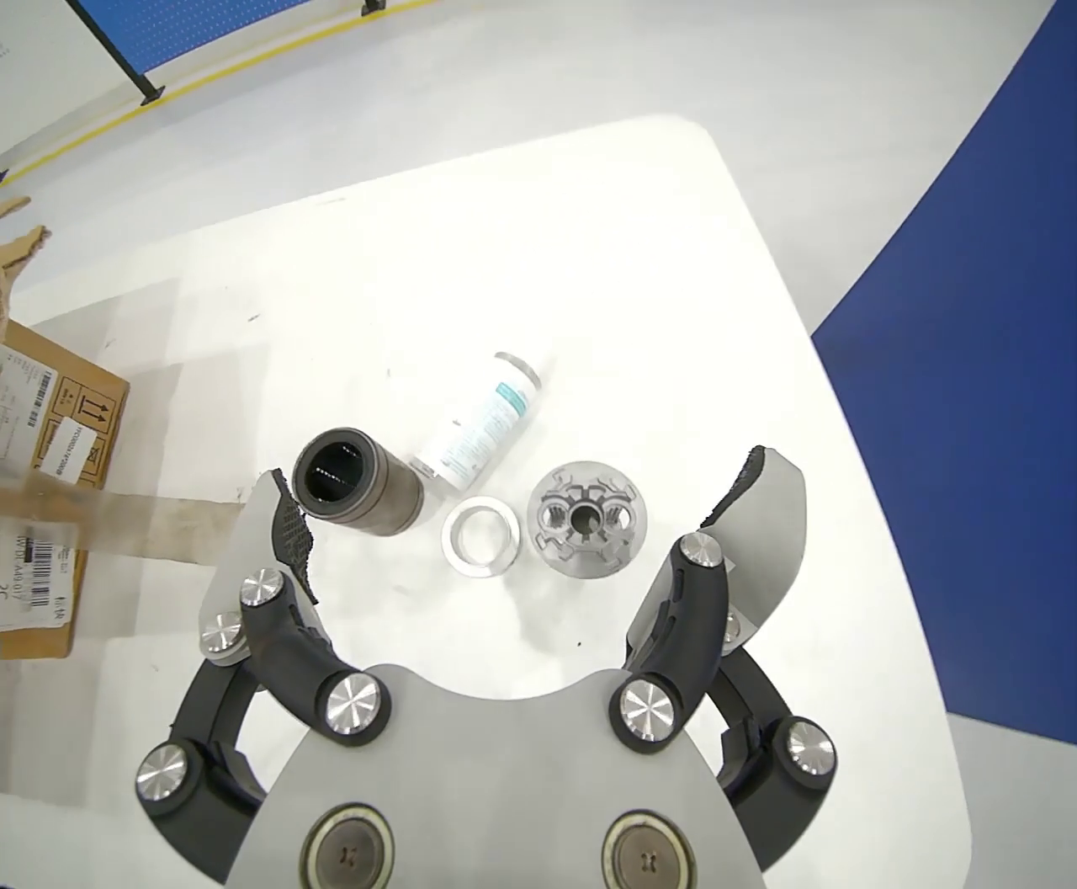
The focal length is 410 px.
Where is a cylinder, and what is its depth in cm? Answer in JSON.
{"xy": [372, 486], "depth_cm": 21.3}
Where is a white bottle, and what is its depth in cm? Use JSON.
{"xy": [476, 427], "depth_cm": 24.7}
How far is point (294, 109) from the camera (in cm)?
174.2
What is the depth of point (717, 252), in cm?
30.3
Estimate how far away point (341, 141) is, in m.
1.58
